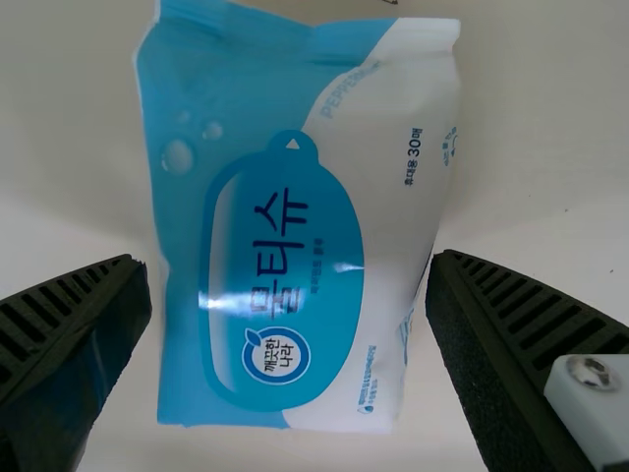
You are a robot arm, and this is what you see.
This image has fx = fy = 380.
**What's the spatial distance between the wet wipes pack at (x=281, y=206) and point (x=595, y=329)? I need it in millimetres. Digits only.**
73

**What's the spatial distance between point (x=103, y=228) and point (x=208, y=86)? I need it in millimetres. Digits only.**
85

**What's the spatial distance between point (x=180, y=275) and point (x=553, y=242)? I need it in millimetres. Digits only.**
140

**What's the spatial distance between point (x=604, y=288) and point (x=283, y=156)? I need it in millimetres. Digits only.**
149

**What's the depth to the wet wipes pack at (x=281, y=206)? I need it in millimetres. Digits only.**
96

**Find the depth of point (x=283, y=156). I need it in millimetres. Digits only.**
94

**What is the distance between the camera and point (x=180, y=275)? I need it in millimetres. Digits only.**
103

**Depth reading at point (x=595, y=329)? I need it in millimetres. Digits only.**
78

